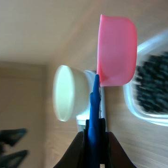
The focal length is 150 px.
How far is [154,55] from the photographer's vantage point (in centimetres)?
22.3

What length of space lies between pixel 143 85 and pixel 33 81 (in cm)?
106.6

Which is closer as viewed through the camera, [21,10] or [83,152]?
[83,152]

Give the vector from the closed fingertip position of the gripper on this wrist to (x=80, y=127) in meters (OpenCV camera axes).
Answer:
(-0.017, 0.118, 0.443)

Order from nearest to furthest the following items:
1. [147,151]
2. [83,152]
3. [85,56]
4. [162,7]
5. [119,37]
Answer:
[83,152] < [119,37] < [162,7] < [147,151] < [85,56]

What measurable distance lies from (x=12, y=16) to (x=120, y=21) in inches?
24.59

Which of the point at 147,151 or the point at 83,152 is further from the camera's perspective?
the point at 147,151

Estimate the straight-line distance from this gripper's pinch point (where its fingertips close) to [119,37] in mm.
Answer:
86

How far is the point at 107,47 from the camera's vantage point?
0.426 ft

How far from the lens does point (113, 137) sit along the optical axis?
81 mm

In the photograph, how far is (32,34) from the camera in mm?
763

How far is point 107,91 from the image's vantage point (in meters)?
0.43

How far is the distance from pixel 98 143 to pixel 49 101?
3.320 feet

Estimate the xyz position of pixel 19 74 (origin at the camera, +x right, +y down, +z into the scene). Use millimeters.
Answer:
(-470, -67, 1147)

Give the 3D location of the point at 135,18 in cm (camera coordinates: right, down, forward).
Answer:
(11.8, -15.1, 34.0)

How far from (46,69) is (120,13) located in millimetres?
875

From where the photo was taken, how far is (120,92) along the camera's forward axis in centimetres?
37.7

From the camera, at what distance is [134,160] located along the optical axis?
1.066ft

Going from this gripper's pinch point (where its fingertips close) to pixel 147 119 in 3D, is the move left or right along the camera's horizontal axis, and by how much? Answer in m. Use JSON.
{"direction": "right", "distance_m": 0.084}

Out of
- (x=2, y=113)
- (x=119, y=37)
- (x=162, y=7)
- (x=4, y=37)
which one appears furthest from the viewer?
(x=2, y=113)

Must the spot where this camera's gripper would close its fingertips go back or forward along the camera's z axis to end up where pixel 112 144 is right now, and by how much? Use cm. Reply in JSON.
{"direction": "back", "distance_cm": 2.1}

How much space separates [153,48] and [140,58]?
0.03m

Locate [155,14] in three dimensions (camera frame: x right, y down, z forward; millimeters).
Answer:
(142, -139, 289)

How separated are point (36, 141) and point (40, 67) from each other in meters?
0.56

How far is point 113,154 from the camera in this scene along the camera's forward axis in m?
0.06

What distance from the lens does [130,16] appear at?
13.89 inches

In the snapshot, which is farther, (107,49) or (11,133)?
(11,133)
